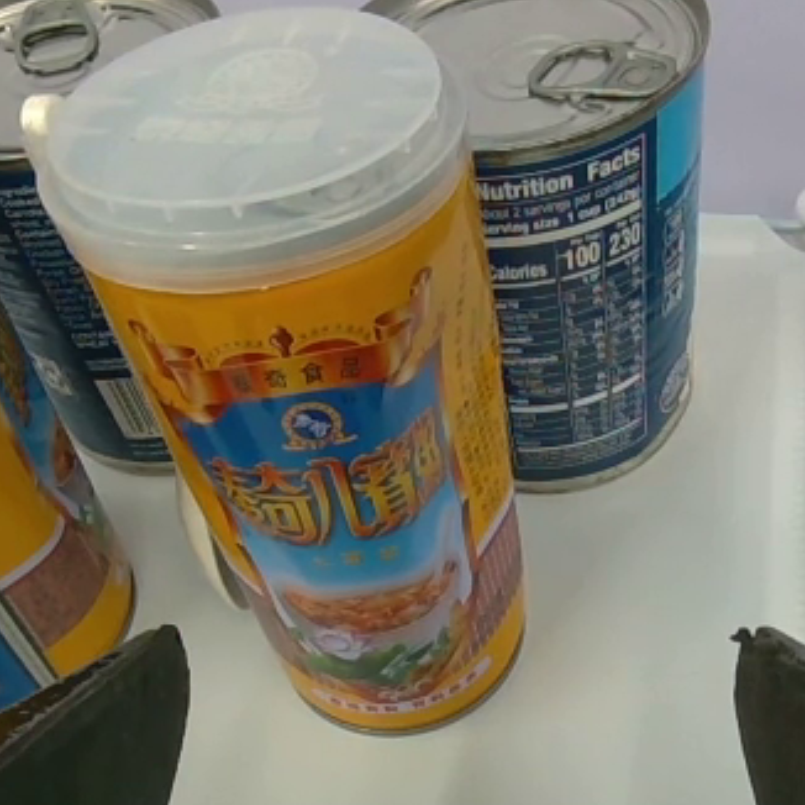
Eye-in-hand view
If the hand keeps moving straight where it points, how far until the fingertips are level with the tall colourful can at pixel (267, 213)? Roughly is fine.

About 36 millimetres

Is the tall colourful can at pixel (267, 213) right of the gripper or left of it?

Left

